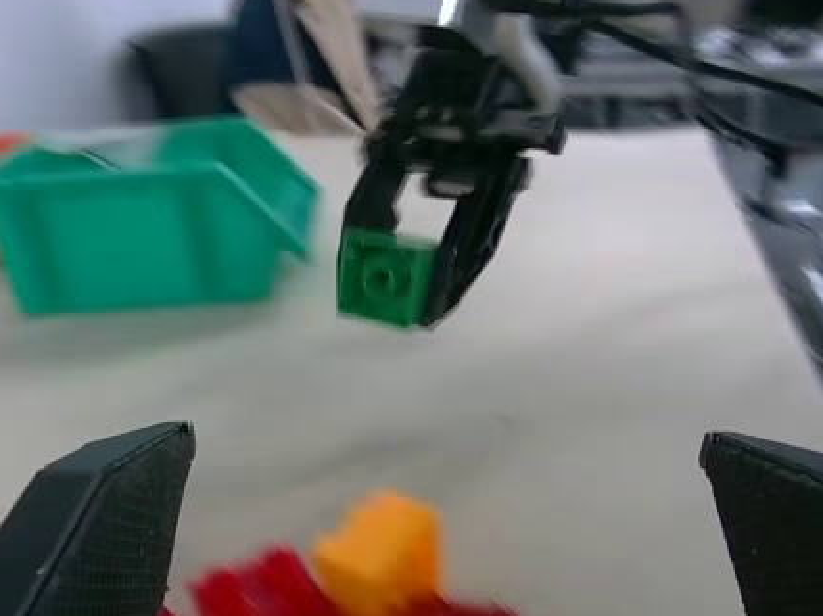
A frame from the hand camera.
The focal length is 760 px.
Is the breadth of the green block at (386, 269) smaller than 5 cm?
Yes.
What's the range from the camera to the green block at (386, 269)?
28.0 cm.
